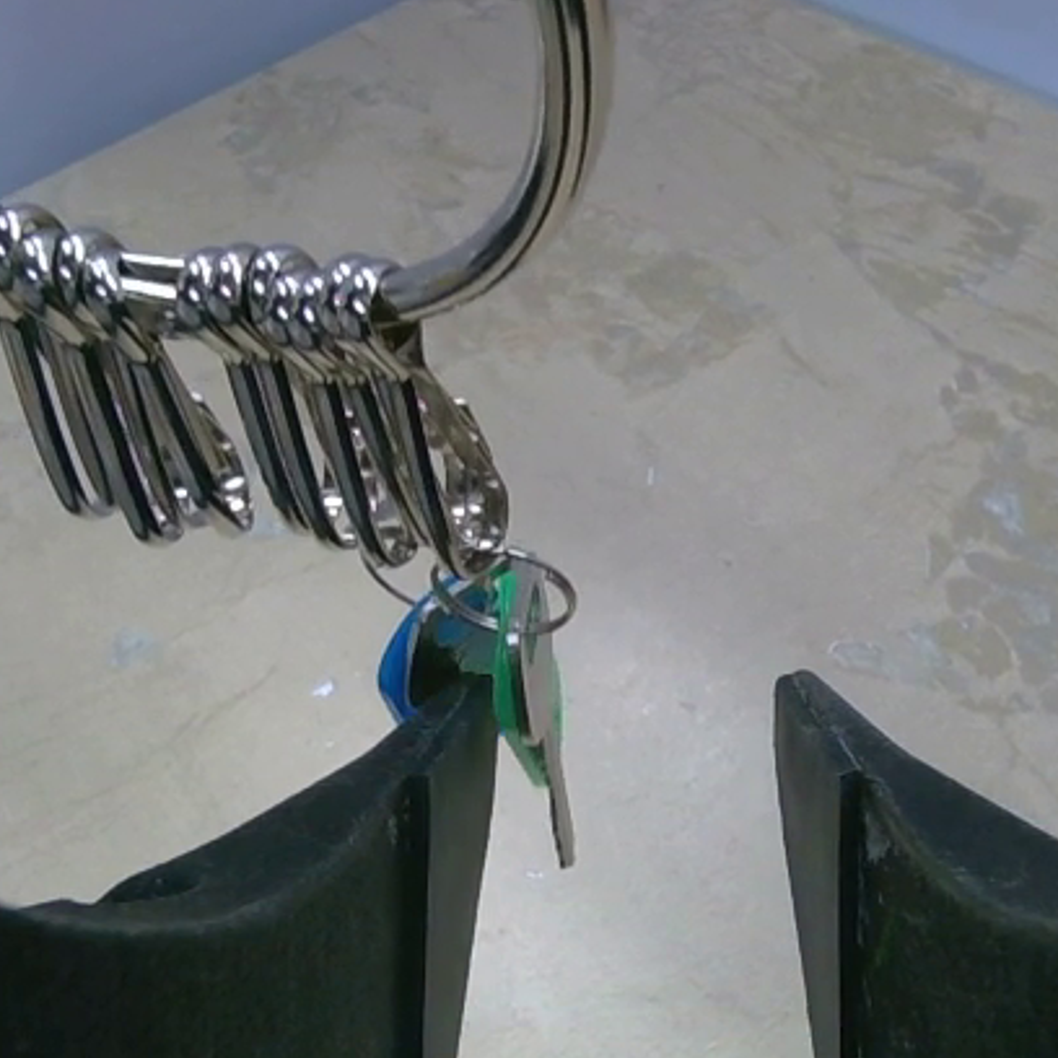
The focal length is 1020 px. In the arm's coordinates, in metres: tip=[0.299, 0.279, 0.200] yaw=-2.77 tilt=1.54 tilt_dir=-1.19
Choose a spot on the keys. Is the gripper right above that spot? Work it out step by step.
Keys: at (509, 688)
Where the gripper would land: (700, 1017)
Offset right in the picture ≈ -0.016 m
Offset up in the picture ≈ -0.005 m (measured in the arm's xy plane; from this camera angle, the point appears above the landing spot)
Picture right, in the arm's axes = (cos(yaw), sin(yaw)) = (cos(-2.77), sin(-2.77)) = (-0.932, -0.363)
Picture up, in the arm's axes = (-sin(yaw), cos(yaw)) = (0.363, -0.932)
Move = offset right × picture right + offset up × picture up = -0.016 × (-0.932, -0.363) + (-0.005) × (0.363, -0.932) = (0.013, 0.010) m
New position = tip + move = (0.299, 0.279) + (0.013, 0.010) = (0.312, 0.289) m
Length of the move = √(0.013² + 0.010²) = 0.016 m
Lined up (within 0.02 m)? 0.016 < 0.02, so yes
